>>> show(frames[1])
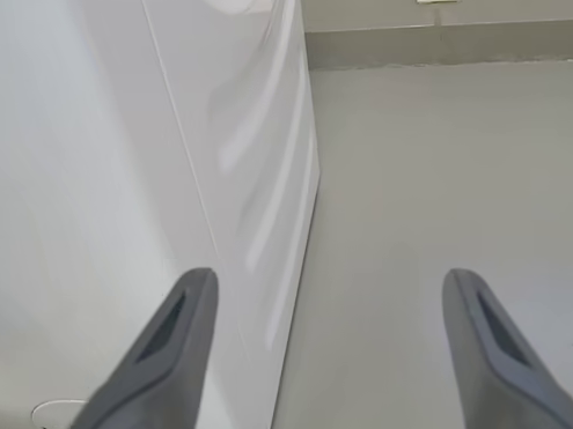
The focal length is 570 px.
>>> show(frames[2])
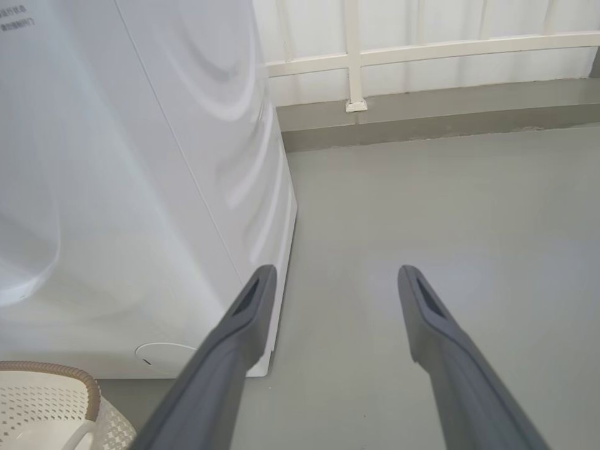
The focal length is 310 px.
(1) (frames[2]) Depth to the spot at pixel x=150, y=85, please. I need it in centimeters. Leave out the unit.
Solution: 22.5
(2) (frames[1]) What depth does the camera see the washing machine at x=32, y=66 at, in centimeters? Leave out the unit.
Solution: 21.5
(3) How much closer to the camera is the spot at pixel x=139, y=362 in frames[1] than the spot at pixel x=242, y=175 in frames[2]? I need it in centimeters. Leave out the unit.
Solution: 30.7
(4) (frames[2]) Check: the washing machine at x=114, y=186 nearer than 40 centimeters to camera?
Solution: yep
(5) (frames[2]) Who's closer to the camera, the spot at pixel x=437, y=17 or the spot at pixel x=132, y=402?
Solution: spot at pixel x=132, y=402
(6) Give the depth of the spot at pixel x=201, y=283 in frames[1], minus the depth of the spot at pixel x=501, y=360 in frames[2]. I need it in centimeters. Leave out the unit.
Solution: -29.0
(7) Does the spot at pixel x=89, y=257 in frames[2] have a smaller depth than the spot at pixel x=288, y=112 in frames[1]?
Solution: yep
